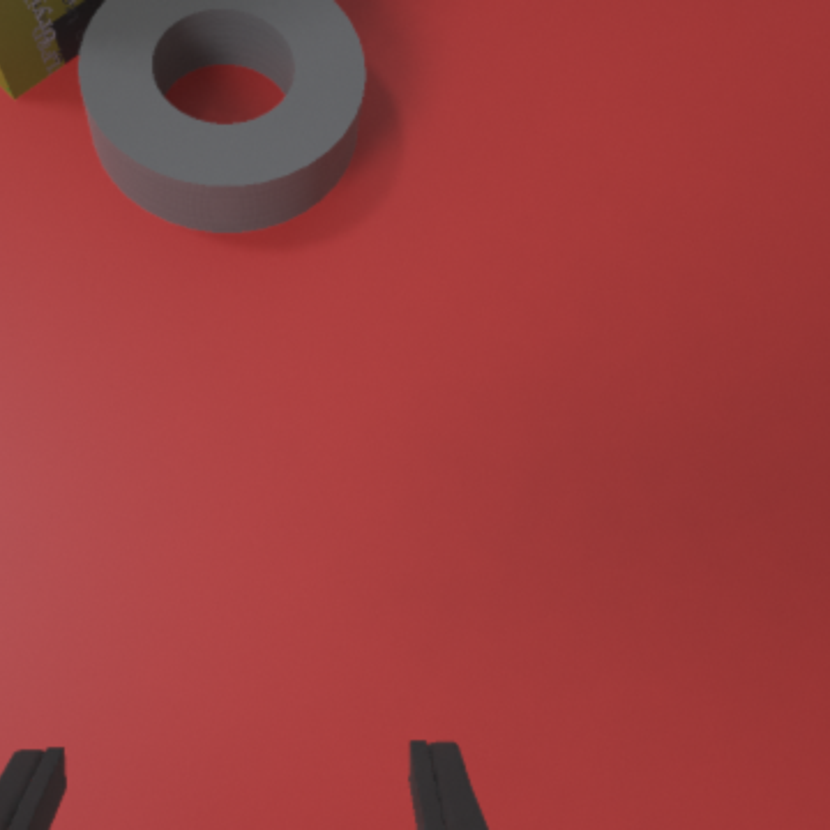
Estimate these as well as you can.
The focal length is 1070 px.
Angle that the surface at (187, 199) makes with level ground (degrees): 90°
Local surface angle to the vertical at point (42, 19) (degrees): 12°
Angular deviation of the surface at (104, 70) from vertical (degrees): 90°
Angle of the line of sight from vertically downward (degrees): 23°
